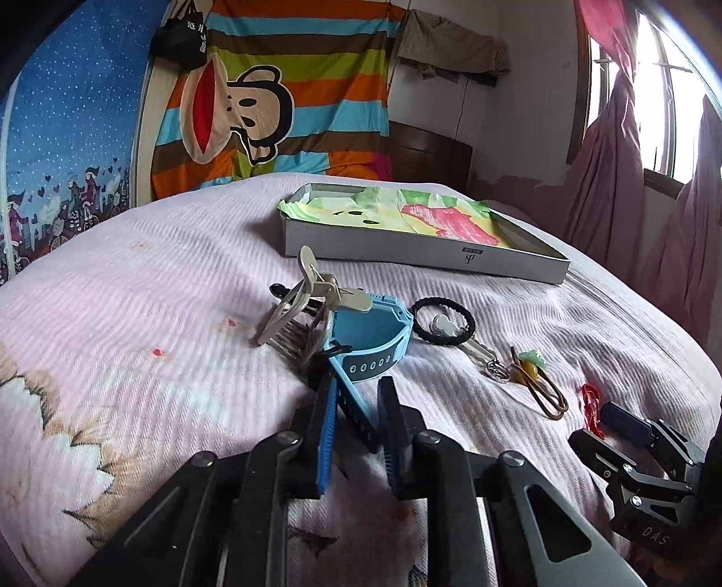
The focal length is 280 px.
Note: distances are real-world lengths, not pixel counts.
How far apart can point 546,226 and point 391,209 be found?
104.9 centimetres

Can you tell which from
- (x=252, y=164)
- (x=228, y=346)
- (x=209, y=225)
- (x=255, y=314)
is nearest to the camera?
(x=228, y=346)

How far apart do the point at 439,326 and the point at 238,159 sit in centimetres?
133.9

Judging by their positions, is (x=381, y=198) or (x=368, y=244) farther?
(x=381, y=198)

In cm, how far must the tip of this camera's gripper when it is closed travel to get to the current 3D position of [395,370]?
3.4

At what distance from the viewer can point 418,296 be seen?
0.757 ft

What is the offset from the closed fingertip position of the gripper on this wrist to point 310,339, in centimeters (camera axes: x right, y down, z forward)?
(-2.4, -2.2, 1.1)

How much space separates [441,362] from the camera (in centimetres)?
16.0

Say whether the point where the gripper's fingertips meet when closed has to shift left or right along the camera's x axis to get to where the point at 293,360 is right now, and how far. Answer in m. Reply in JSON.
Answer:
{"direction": "left", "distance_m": 0.032}

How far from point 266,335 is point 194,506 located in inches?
3.73

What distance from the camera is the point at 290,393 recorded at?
0.356ft

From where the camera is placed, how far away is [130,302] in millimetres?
111

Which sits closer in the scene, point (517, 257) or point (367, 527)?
point (367, 527)

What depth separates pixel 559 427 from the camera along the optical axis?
0.121m

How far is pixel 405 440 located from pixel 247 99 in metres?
1.679

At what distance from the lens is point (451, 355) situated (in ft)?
0.555

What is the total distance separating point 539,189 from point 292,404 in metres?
1.496

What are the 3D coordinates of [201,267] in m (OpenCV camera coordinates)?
(-0.108, -0.033, 0.169)

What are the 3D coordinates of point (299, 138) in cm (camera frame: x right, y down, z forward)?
(-30.4, -93.8, 124.5)

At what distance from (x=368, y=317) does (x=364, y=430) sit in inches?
3.01

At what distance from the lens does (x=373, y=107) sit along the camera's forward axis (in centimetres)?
128.6

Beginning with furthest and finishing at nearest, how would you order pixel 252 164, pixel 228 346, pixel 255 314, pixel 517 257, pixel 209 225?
pixel 252 164, pixel 517 257, pixel 209 225, pixel 255 314, pixel 228 346

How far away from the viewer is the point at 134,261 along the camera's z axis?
5.53 inches

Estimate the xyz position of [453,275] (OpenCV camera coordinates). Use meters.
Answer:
(0.095, -0.039, 0.262)

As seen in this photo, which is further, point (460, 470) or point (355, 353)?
point (355, 353)

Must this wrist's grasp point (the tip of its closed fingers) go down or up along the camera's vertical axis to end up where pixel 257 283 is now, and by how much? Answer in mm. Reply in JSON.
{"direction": "up", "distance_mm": 57}

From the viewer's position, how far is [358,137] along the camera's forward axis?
4.321 ft
